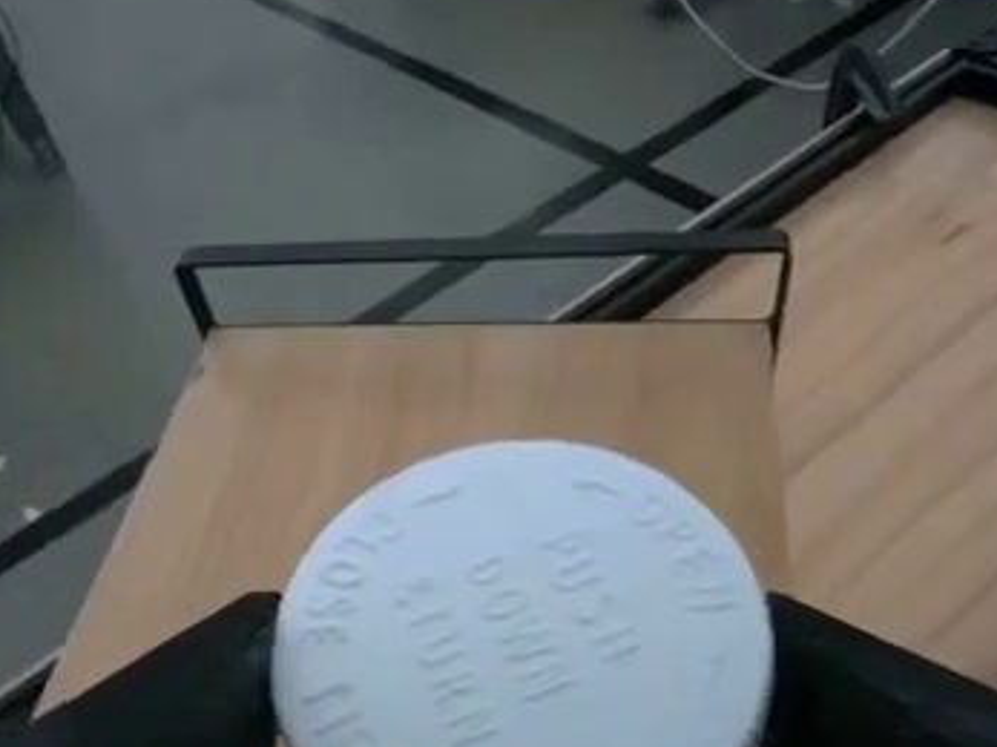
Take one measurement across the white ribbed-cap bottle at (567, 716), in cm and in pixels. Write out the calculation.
Actual span ≈ 4.5 cm
Edges: (280, 716), (762, 716)
Span in pixels = 762 − 280 = 482 px
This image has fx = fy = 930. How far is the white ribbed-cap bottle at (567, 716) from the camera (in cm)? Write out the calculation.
Distance = focal length × actual span ÷ span in pixels = 930 × 4.5 ÷ 482 = 8.7 cm
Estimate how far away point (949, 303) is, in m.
0.499
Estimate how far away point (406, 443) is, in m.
0.289
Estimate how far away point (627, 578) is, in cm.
9.3
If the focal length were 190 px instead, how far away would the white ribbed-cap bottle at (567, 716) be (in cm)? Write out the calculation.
Distance = focal length × actual span ÷ span in pixels = 190 × 4.5 ÷ 482 = 1.8 cm
